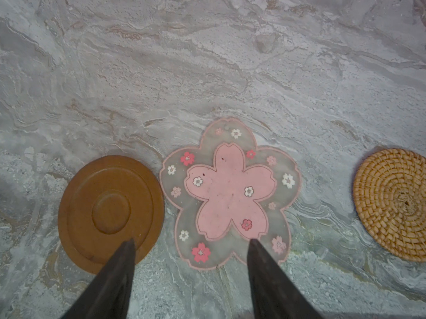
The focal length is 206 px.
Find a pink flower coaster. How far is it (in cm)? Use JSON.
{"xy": [229, 194], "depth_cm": 22.6}
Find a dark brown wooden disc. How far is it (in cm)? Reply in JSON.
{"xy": [111, 213], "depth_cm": 21.6}
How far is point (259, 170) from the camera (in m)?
0.232
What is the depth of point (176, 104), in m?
0.255
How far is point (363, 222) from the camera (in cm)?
21.4
